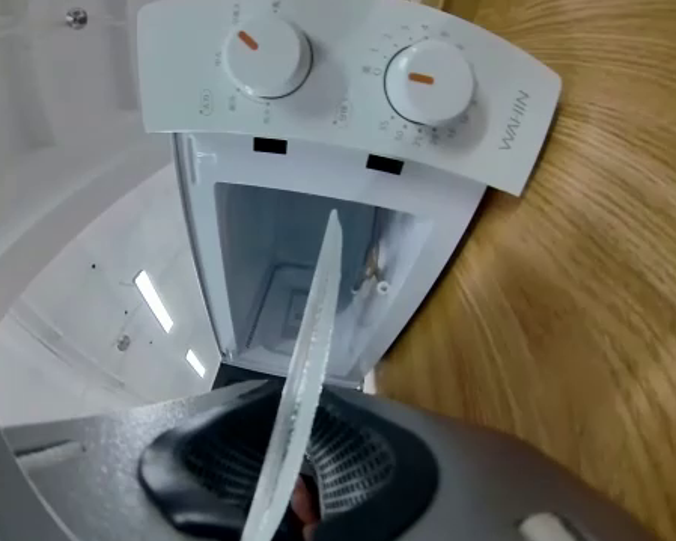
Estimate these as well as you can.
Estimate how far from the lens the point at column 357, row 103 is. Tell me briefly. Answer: Roughly 9.5 cm.
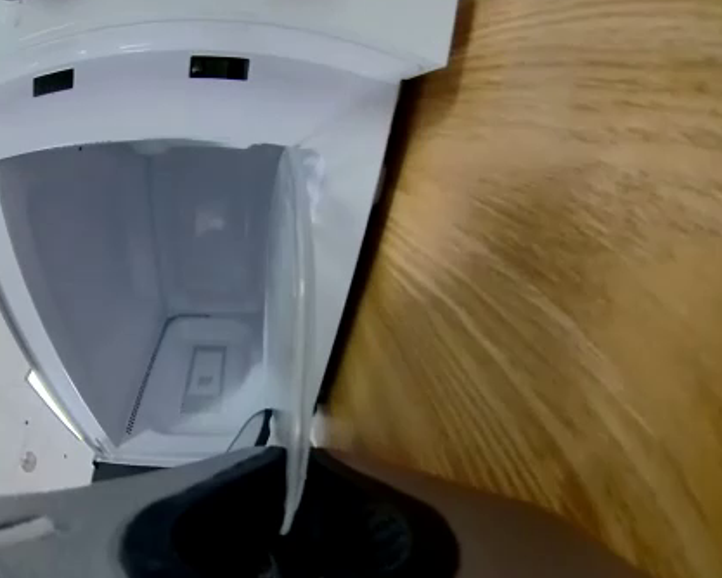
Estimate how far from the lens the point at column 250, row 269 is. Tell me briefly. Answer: Roughly 38.5 cm.
